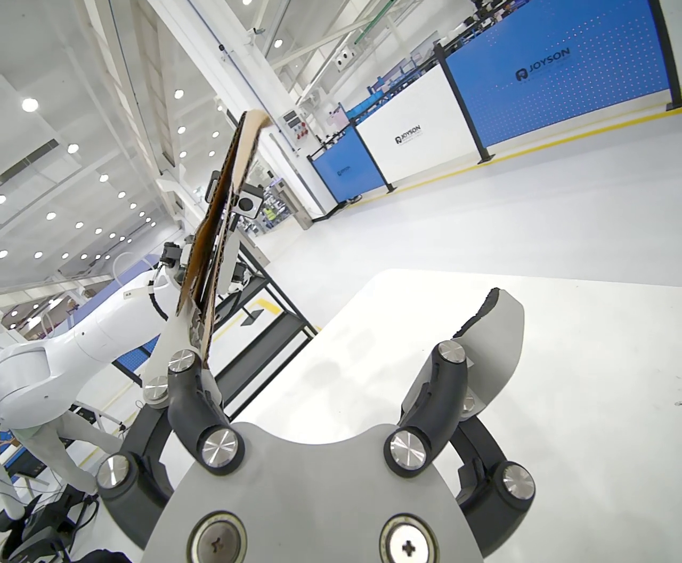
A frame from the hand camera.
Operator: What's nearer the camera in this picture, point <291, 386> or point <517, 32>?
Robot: Weighing point <291, 386> against point <517, 32> for camera distance, the nearer is point <291, 386>.
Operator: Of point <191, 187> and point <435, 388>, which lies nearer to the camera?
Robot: In the depth comparison of point <191, 187> and point <435, 388>, the closer one is point <435, 388>.
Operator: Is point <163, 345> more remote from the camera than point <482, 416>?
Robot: No.
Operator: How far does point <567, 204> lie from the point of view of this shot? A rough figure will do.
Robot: From the lens, point <567, 204> is about 1345 mm away.
